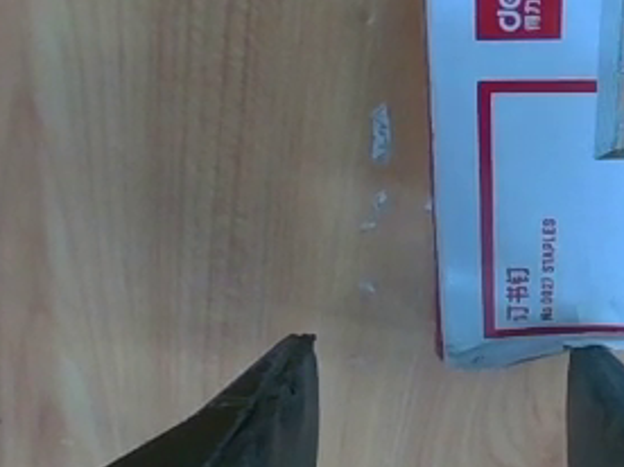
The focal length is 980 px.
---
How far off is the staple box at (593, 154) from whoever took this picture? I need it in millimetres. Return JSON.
{"value_mm": 119}

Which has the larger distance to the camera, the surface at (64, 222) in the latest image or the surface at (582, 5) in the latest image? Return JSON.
{"value": "surface at (64, 222) in the latest image"}

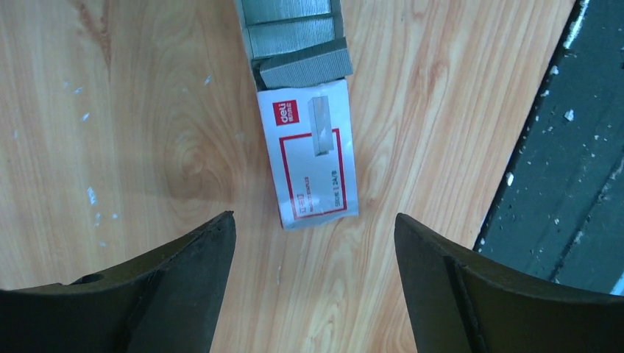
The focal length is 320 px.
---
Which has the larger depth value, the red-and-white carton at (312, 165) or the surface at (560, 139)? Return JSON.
{"value": "surface at (560, 139)"}

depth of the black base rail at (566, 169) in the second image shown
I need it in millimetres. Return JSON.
{"value_mm": 181}

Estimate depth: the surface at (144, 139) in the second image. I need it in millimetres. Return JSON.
{"value_mm": 142}

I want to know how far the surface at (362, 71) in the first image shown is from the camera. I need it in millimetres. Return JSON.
{"value_mm": 131}

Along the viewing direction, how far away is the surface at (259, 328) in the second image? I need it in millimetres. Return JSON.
{"value_mm": 198}

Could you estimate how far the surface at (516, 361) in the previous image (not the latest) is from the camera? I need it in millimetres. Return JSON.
{"value_mm": 143}

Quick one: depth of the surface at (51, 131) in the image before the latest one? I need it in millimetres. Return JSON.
{"value_mm": 143}

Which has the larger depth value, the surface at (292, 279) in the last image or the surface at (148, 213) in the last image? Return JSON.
{"value": "surface at (292, 279) in the last image"}

